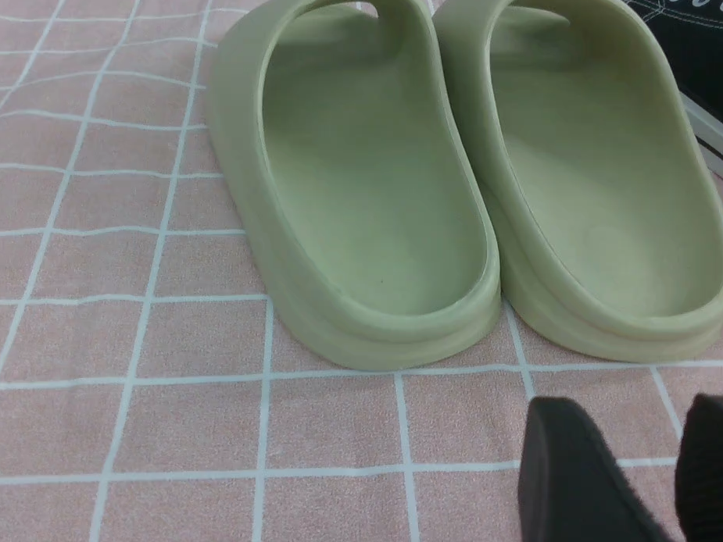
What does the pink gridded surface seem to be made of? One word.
Fabric
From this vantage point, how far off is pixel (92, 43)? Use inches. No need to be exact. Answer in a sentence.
The z-distance from the camera to pixel (92, 43) is 16 inches.
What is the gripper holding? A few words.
Nothing, it's empty
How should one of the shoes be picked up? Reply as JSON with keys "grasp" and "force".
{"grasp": "pinch the heel rim", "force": "gentle"}
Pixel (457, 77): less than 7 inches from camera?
no
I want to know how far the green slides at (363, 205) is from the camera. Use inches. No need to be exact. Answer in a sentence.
The green slides at (363, 205) lies at roughly 12 inches from the camera.
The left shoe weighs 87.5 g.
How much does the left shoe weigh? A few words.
87.5 g
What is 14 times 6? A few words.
84
